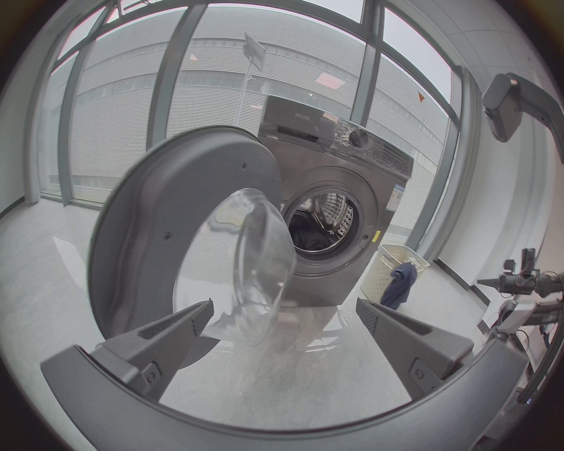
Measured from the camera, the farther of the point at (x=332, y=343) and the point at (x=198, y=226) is the point at (x=332, y=343).
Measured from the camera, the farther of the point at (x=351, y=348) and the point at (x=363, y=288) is the point at (x=363, y=288).
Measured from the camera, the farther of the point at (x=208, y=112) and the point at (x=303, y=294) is the point at (x=208, y=112).
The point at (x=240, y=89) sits 84.6 cm from the camera.
